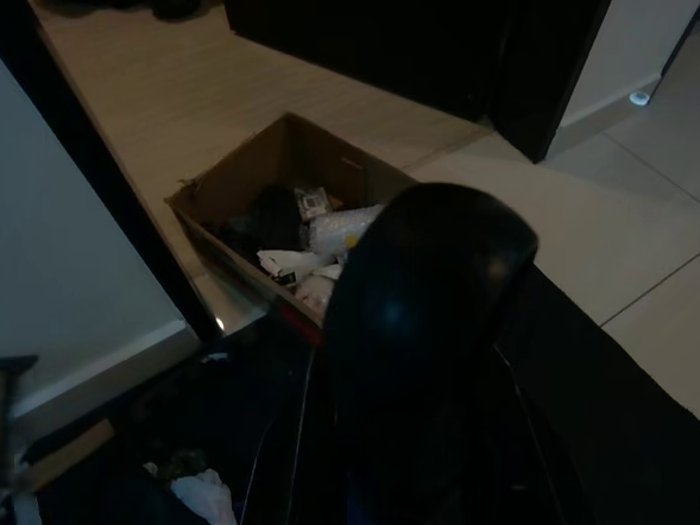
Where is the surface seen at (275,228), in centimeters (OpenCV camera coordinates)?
(-13.6, -6.0, 86.7)

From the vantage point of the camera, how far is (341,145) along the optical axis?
85.0 centimetres

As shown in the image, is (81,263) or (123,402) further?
(123,402)

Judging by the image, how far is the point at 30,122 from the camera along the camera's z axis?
436 mm

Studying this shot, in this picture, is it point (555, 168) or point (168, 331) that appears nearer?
point (168, 331)

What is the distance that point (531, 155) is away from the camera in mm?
1040

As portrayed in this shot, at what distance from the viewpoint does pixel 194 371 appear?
0.791m

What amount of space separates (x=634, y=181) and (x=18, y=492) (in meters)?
1.225

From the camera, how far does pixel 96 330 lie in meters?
0.677

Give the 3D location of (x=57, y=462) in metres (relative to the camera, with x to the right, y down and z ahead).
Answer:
(-0.440, 0.301, 0.727)

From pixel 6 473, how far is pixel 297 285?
50.9cm

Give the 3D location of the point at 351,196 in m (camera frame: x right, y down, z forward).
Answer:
(0.001, -0.125, 0.922)

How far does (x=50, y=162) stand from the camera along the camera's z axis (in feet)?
1.545

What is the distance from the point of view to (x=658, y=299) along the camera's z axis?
2.756 feet

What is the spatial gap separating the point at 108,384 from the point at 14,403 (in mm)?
120

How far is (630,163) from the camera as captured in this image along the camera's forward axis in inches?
40.28

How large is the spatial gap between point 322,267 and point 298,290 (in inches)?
2.15

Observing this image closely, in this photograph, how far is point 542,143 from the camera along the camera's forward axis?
1002mm

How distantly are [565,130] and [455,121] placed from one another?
0.801 ft

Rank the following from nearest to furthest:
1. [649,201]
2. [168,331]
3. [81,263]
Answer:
[81,263] < [168,331] < [649,201]

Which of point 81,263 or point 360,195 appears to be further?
point 360,195

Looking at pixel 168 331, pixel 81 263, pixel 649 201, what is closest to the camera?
pixel 81 263

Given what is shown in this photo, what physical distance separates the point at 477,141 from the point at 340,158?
37.9cm
